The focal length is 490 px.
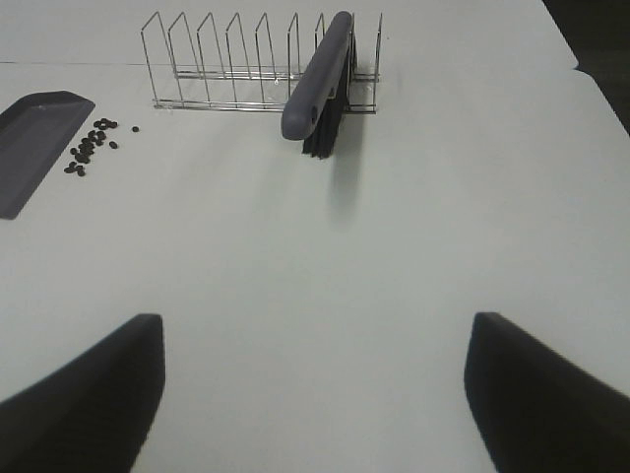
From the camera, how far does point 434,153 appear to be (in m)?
0.583

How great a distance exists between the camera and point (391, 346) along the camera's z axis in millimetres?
399

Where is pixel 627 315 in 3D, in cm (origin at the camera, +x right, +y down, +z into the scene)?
(26.2, 8.1, 41.7)

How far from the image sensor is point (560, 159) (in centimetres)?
56.9

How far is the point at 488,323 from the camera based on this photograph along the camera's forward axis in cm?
10.9

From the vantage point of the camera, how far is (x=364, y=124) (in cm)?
62.9

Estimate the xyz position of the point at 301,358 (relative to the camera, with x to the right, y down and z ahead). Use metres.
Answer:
(-0.011, 0.110, 0.393)

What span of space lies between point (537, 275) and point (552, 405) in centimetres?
40.0

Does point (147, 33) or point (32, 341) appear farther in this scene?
point (147, 33)

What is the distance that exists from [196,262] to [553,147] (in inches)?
16.95

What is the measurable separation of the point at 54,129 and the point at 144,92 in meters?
0.128

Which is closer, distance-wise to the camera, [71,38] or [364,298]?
[364,298]

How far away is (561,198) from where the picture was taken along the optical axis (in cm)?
52.2

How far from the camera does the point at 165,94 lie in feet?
2.246

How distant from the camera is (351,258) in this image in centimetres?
46.7

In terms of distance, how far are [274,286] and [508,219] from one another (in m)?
0.248

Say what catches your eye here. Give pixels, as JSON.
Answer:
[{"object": "wire rack", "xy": [236, 63]}]

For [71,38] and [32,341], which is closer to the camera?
[32,341]
